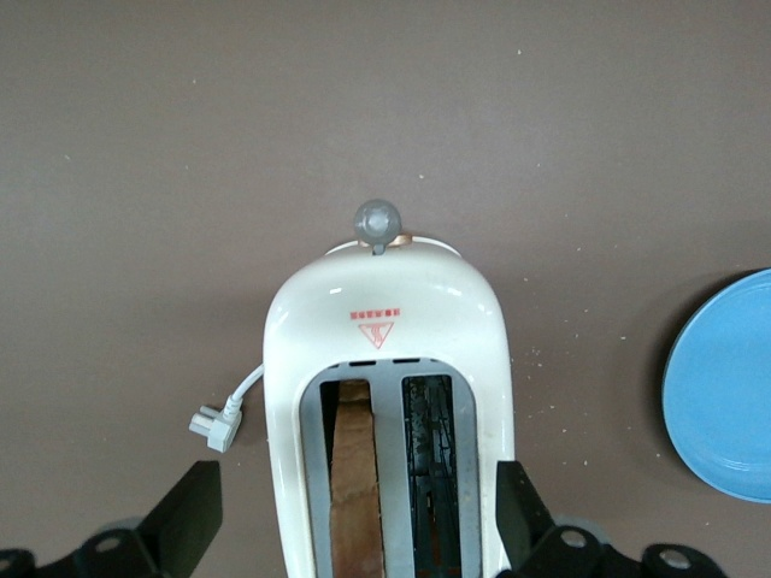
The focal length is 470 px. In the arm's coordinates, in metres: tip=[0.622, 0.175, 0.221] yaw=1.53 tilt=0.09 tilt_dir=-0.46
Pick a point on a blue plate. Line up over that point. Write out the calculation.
Blue plate: at (718, 367)
Going straight down, the gripper lands at: (374, 392)
Gap right in the picture ≈ 0.276 m
Gap up in the picture ≈ -0.044 m (measured in the arm's xy plane; from this camera angle, the point appears above the landing spot)
Picture right, in the arm's axes = (cos(yaw), sin(yaw)) = (cos(1.53), sin(1.53)) = (0.041, 0.999)
Picture up, in the arm's axes = (-sin(yaw), cos(yaw)) = (-0.999, 0.041)
Move = gap right × picture right + gap up × picture up = 0.276 × (0.041, 0.999) + (-0.044) × (-0.999, 0.041) = (0.055, 0.274) m
Target = tip + move = (0.622, 0.175) + (0.055, 0.274) = (0.677, 0.449) m
Distance to move = √(0.055² + 0.274²) = 0.279 m
Lined up before the move (within 0.02 m)? 0.279 ≥ 0.02, so no
